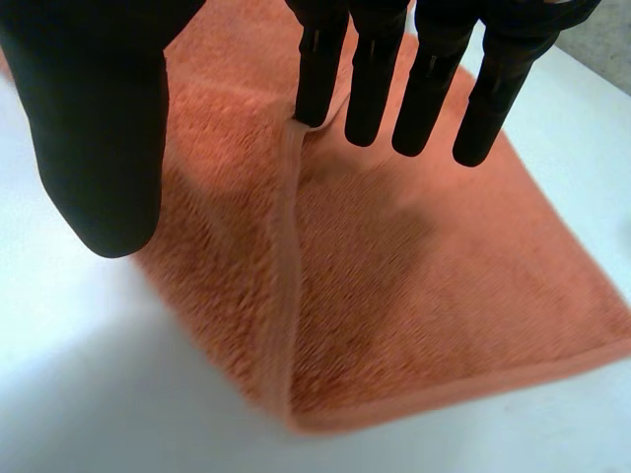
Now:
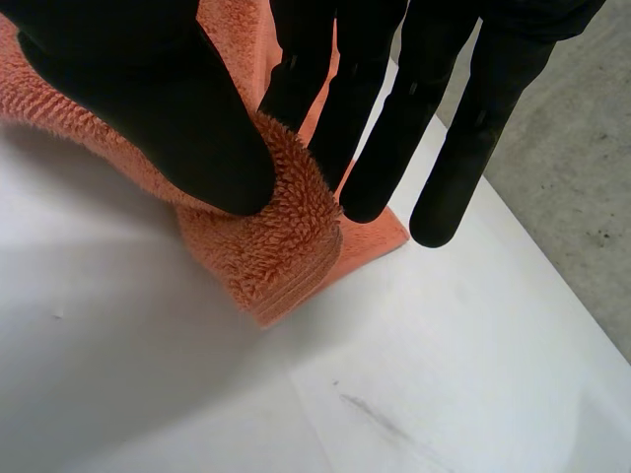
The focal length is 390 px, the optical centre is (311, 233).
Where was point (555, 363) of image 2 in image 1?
[612, 149]
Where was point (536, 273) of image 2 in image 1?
[580, 83]
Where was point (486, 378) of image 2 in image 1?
[542, 165]
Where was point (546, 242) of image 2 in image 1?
[587, 54]
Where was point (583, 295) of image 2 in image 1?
out of view
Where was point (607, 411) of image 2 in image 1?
out of view
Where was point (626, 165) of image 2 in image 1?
out of view
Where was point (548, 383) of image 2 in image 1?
[606, 163]
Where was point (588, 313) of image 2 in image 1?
out of view
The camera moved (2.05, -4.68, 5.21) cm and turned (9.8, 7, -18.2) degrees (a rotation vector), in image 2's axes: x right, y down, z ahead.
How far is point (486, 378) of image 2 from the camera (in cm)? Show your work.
Match in image 1: (542, 165)
Lens distortion: small
With the camera's turn undone = (542, 165) rotated by (-9.8, -7, 18.2) degrees = (481, 297)
Disparity in y = 297 - 378 = -81 px
Pixels from centre = 297 - 233 = 64 px
Depth = (focal length × move down - pixels from centre × move ahead) / disparity = (390 × (-4.68) - 64 × 5.21) / (-81) = (-1825.2 - 333.44) / (-81) = -2158.64 / (-81) = 26.6 cm
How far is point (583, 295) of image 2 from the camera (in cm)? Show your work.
Match in image 1: out of view, so can't triangulate
Depth by eye ≈ 54.7 cm
